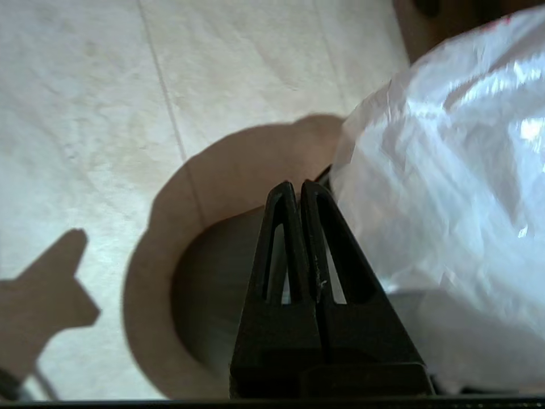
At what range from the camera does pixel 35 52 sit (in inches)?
15.18

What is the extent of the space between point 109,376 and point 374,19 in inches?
27.87

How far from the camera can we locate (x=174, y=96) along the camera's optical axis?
1.531ft

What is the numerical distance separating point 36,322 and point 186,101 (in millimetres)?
303

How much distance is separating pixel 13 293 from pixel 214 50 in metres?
0.379

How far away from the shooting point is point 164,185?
0.446 meters

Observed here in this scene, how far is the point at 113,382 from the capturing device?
1.259 ft

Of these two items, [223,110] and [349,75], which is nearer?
[223,110]

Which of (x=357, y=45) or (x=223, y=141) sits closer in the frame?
(x=223, y=141)

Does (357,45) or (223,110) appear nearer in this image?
(223,110)

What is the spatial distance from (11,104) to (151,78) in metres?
0.154

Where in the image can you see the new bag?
(497, 216)

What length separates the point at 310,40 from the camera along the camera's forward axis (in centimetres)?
60.5

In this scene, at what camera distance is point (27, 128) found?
1.224ft

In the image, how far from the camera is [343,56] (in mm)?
640

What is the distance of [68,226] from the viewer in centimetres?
38.2

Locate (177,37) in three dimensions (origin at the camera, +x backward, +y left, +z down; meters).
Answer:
(-0.480, 0.125, -0.219)

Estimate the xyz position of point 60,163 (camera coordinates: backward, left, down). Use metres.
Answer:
(-0.386, 0.227, -0.043)
